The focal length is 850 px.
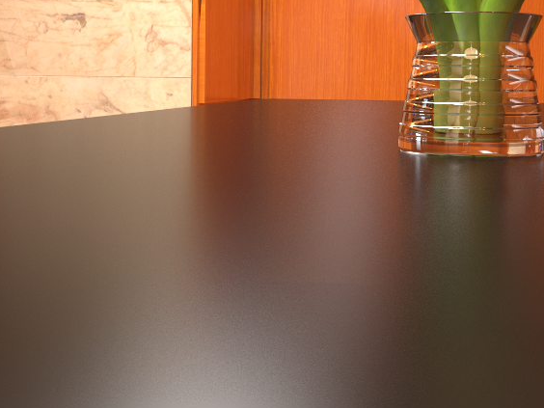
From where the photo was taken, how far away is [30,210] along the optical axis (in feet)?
1.10

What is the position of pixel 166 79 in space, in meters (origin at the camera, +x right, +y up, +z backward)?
(-0.46, 0.54, -3.67)

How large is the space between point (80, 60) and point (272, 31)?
51.6 inches

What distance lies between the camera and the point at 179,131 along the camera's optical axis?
829mm

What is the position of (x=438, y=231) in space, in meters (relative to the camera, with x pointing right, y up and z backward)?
(0.06, -0.01, -0.30)

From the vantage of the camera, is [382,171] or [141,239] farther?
[382,171]

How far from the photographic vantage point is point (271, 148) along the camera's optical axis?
647mm

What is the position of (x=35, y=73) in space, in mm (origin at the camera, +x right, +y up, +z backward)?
(-1057, 579, -3777)

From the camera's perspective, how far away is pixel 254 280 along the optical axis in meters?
0.23

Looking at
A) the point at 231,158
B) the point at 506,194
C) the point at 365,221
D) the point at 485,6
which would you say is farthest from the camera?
the point at 485,6

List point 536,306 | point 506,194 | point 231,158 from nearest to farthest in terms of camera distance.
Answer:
point 536,306
point 506,194
point 231,158

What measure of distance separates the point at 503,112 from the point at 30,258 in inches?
16.4

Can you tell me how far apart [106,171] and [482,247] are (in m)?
0.26

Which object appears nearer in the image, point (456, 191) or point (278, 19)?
point (456, 191)

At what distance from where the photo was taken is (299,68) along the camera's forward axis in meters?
4.68

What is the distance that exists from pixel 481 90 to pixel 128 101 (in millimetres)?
3247

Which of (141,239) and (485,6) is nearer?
(141,239)

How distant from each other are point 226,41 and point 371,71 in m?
0.95

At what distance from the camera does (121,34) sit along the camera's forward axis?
12.1 ft

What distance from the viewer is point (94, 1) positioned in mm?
3682

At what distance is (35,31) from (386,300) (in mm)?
3788

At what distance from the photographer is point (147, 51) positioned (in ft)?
12.0

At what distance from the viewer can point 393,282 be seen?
0.74 feet
